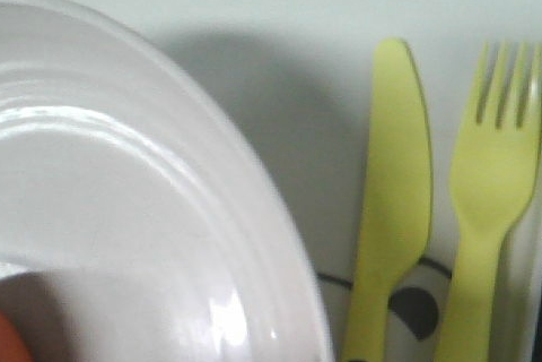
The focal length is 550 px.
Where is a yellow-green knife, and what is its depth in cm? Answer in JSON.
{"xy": [388, 213], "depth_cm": 18.2}
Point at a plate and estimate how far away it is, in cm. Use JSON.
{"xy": [141, 281], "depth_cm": 16.0}
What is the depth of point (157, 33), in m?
0.220
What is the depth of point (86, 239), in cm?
16.3
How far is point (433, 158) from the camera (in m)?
0.181
